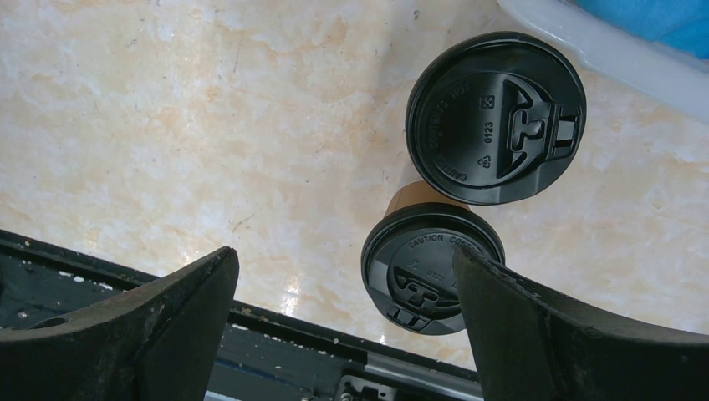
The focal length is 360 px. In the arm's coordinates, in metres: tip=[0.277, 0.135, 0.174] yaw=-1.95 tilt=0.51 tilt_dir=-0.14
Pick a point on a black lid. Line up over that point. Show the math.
Black lid: at (496, 112)
Where the gripper would land: (374, 157)
Offset right in the picture: about 0.066 m
Offset up in the picture: about 0.051 m
Picture right, in the arm's axes = (cos(yaw), sin(yaw)) = (cos(-1.95), sin(-1.95)) = (-0.370, -0.929)
Picture up, in the arm's axes = (-sin(yaw), cos(yaw)) = (0.929, -0.370)
Move = offset right * picture right + offset up * picture up = 0.066 * (-0.370, -0.929) + 0.051 * (0.929, -0.370) = (0.023, -0.080) m
New position = tip + move = (0.277, 0.135) + (0.023, -0.080) = (0.300, 0.055) m
Length of the move = sqrt(0.023^2 + (-0.080)^2) = 0.083 m
Already lined up (within 0.02 m)? 0.083 >= 0.02, so no
